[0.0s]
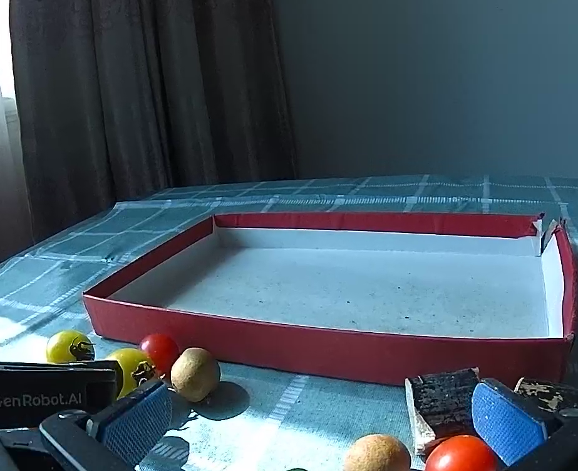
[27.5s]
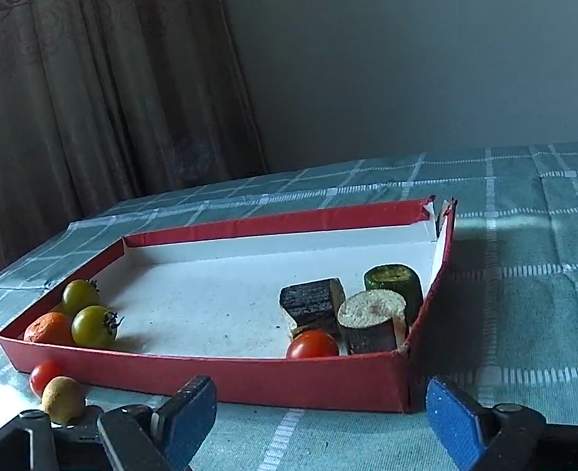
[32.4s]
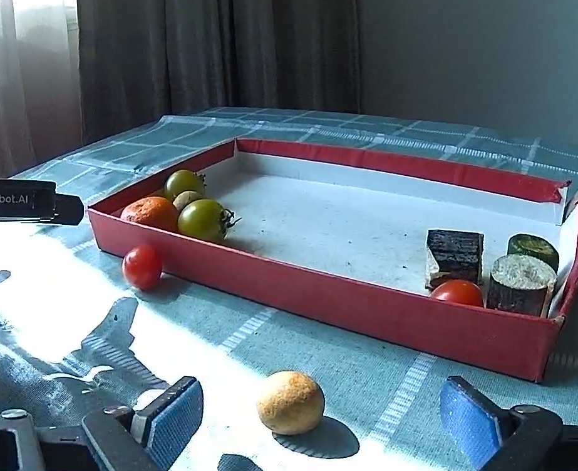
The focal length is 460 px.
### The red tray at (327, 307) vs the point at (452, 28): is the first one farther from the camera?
no

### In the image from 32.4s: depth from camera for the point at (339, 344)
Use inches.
about 8.8 inches

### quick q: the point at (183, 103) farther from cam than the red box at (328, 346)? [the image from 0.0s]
yes

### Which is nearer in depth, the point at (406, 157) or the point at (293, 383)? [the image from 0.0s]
the point at (293, 383)

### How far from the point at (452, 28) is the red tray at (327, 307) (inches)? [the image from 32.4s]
about 46.0 inches

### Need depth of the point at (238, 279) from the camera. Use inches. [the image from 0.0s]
about 15.4 inches

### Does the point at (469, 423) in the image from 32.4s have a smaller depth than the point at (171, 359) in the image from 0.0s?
yes

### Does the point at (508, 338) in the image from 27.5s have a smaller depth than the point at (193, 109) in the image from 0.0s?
yes

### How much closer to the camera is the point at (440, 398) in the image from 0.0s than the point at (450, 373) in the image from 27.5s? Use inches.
1.6 inches

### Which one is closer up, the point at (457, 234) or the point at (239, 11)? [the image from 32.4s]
the point at (457, 234)

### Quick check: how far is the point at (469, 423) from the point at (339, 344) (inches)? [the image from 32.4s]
about 4.9 inches

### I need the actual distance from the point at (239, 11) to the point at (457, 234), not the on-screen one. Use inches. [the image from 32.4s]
about 40.1 inches

